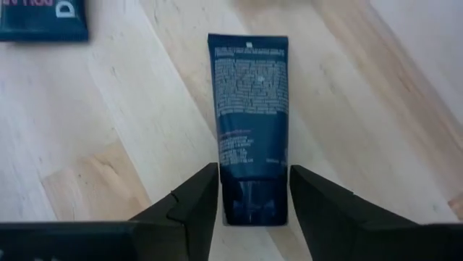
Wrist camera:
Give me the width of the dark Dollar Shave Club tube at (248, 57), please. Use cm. Around 3.3 cm across.
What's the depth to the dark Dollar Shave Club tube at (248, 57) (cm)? Its depth is about 11.8 cm.
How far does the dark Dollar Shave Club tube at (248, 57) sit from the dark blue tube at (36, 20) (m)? I'd say 0.114 m.
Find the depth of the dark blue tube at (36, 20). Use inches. Roughly 4.8 in.
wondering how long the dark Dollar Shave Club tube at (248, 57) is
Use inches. I'd put the dark Dollar Shave Club tube at (248, 57) at 3.6 in.
